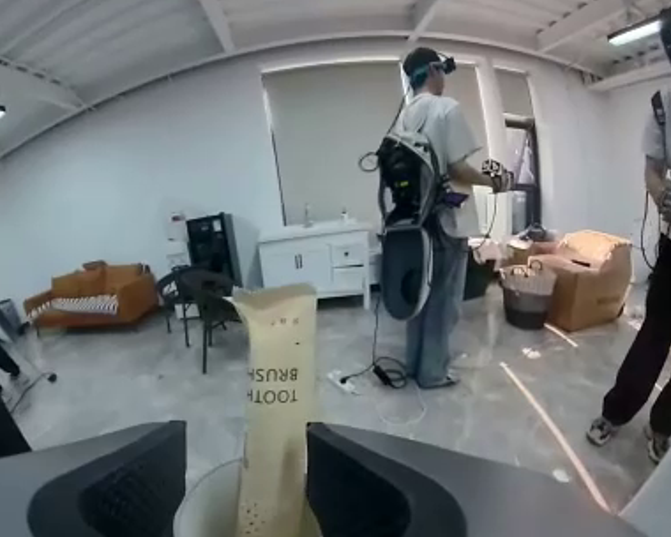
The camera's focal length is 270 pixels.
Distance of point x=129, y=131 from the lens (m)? 2.224 metres.
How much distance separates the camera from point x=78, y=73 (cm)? 156.2 centimetres.
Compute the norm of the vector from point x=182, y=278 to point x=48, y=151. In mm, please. 2988 millimetres.
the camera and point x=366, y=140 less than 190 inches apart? Yes.
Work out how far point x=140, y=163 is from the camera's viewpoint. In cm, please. 232.8 centimetres.
